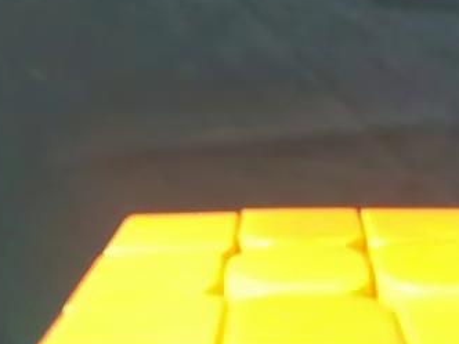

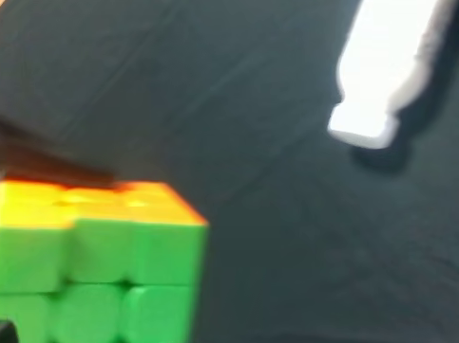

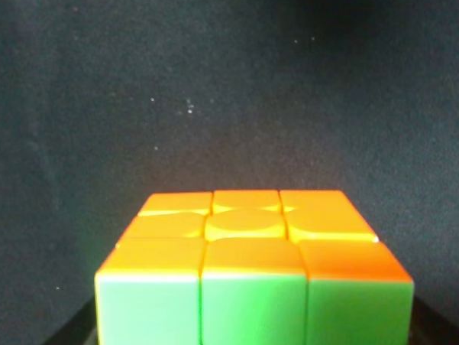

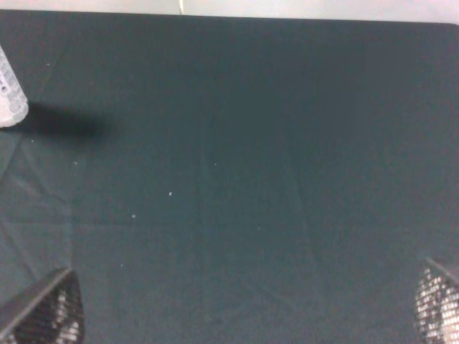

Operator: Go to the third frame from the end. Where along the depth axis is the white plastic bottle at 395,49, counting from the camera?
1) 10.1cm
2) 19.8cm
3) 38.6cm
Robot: 3
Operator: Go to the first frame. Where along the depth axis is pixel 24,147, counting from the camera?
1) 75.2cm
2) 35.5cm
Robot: 2
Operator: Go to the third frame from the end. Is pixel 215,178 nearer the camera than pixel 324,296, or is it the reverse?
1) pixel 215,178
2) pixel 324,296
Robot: 2
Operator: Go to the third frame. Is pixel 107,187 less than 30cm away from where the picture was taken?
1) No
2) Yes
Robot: 2
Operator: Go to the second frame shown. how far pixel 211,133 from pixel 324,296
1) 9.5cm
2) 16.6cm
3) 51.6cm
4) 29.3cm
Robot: 2
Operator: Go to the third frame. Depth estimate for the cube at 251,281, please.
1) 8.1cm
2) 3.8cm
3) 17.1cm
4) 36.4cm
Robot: 1
